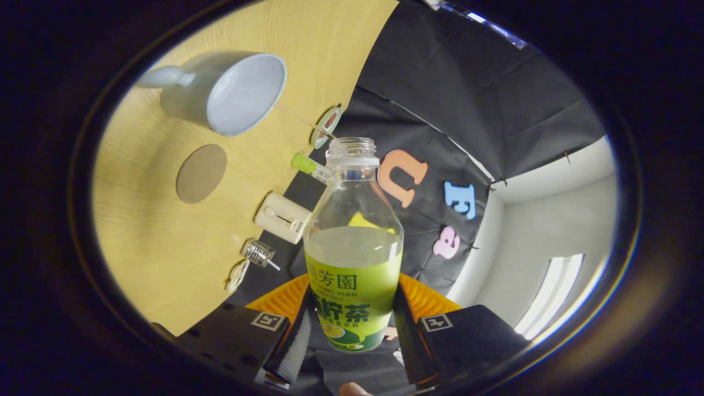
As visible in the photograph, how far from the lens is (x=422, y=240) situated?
100.1 centimetres

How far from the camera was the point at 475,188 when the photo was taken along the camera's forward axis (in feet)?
3.881

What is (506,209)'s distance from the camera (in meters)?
1.519

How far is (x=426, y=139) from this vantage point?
1.015 m

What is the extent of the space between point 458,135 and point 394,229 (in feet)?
4.156

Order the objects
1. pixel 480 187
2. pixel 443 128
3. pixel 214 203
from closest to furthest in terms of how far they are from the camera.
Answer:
pixel 214 203
pixel 443 128
pixel 480 187

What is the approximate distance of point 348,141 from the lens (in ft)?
0.327

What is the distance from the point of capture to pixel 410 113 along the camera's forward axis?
97.5 centimetres

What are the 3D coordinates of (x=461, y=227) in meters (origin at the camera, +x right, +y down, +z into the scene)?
(0.759, 0.221, 1.118)

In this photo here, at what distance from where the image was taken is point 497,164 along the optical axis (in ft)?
3.537

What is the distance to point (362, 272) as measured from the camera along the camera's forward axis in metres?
0.087

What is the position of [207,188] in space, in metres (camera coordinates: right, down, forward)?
(-0.296, -0.030, 0.253)

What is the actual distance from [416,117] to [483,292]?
199.8cm

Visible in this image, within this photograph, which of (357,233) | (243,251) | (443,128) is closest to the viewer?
(357,233)

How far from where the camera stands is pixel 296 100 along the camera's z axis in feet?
1.236

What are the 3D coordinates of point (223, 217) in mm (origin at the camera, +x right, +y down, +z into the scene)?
(-351, 48, 366)

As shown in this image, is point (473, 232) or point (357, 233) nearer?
point (357, 233)

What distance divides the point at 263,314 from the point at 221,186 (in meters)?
0.362

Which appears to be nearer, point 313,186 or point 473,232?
point 313,186

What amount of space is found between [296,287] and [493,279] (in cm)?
207.1

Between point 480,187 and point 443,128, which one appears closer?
point 443,128

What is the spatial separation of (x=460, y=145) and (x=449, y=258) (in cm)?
94.5

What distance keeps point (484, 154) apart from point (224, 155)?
151.3 cm
